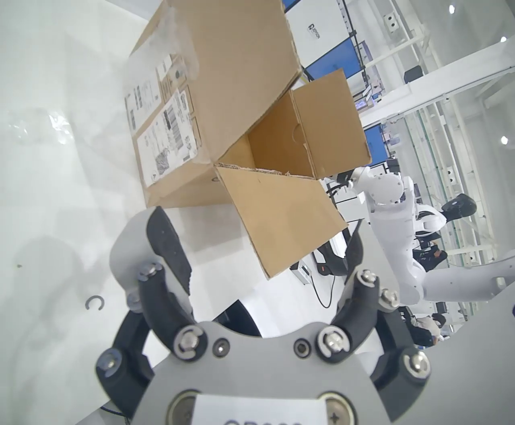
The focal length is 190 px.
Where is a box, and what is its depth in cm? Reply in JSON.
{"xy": [263, 143], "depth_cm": 50.2}
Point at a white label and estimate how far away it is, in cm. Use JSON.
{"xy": [211, 409], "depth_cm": 4.4}
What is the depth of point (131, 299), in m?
0.080
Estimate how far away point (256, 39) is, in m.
0.127
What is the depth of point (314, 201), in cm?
33.2
